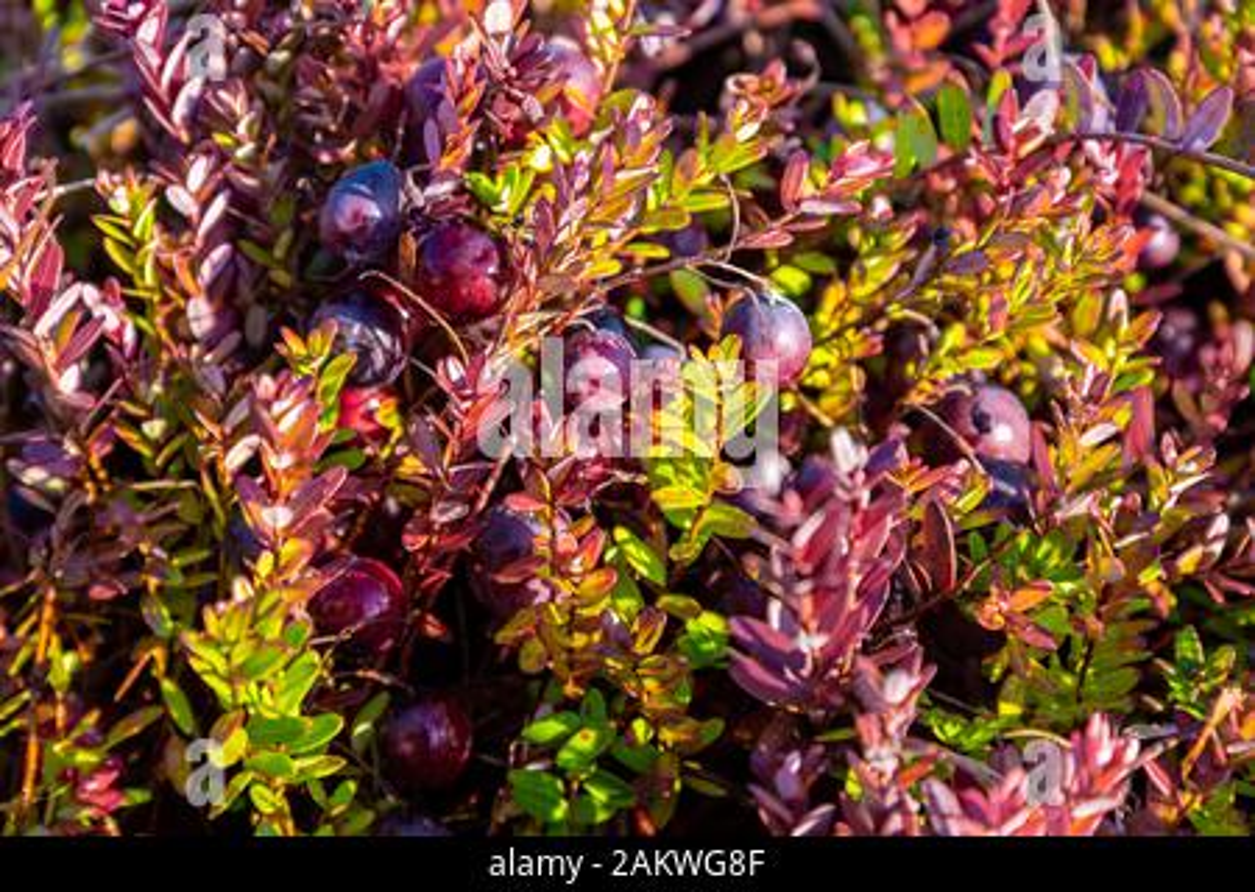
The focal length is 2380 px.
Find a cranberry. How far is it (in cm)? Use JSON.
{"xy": [500, 556], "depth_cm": 36.6}
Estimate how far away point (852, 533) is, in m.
0.32
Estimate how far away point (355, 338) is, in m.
0.37
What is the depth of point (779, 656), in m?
0.33
